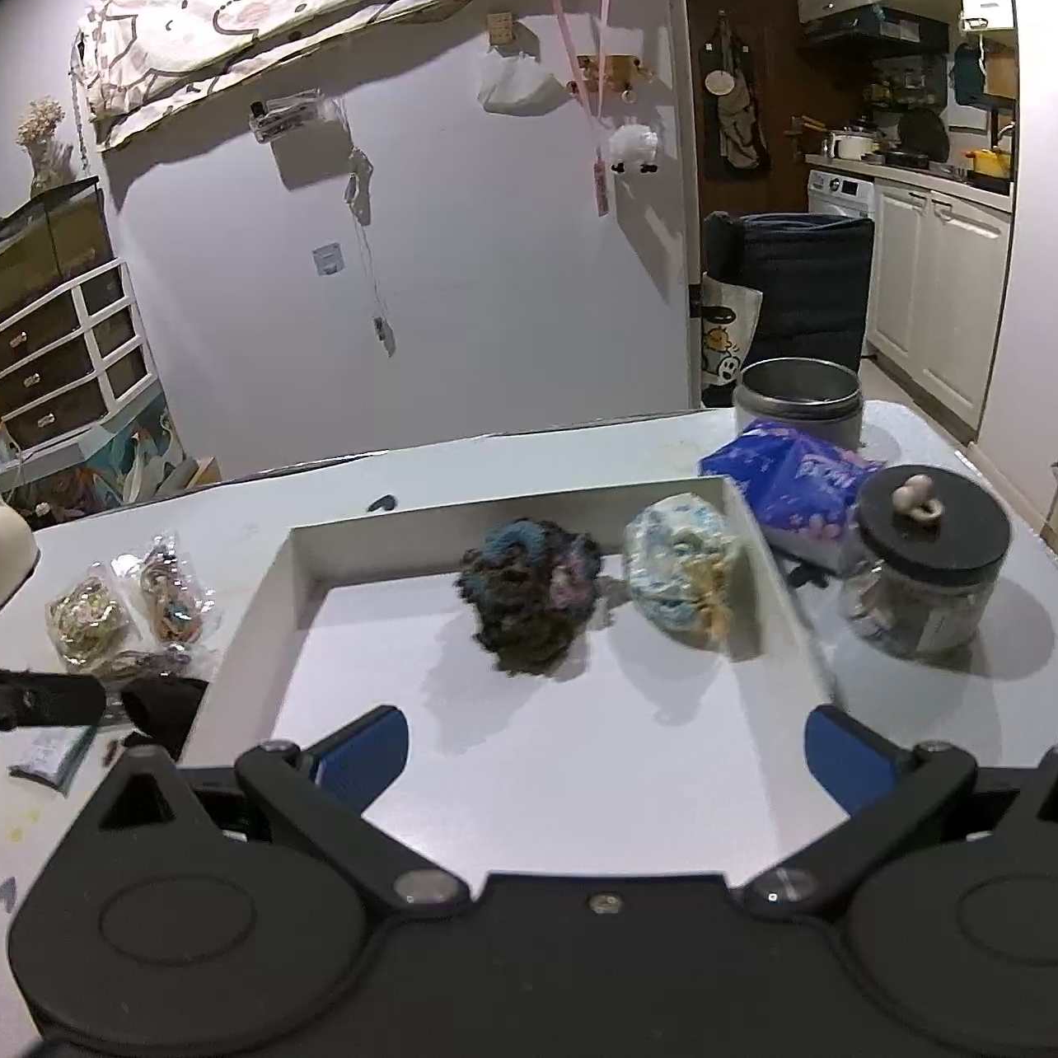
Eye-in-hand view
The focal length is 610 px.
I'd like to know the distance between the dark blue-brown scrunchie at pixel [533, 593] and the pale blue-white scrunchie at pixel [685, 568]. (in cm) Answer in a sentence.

The vector from the dark blue-brown scrunchie at pixel [533, 593] to the pale blue-white scrunchie at pixel [685, 568] has a length of 8.6 centimeters.

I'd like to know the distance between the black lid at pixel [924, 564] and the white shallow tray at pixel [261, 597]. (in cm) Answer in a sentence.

The vector from the black lid at pixel [924, 564] to the white shallow tray at pixel [261, 597] has a length of 40.3 centimeters.

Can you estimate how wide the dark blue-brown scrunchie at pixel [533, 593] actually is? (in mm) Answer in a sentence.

The physical width of the dark blue-brown scrunchie at pixel [533, 593] comes out to 85 millimeters.

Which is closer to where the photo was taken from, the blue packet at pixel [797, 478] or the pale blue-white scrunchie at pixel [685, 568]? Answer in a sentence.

Of the blue packet at pixel [797, 478] and the pale blue-white scrunchie at pixel [685, 568], the one in front from the camera's view is the pale blue-white scrunchie.

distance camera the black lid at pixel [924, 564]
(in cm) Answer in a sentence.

The black lid at pixel [924, 564] lies at roughly 29.3 centimeters from the camera.

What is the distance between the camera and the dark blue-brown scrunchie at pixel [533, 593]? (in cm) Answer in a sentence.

In camera coordinates, the dark blue-brown scrunchie at pixel [533, 593] has a depth of 33.9 centimeters.

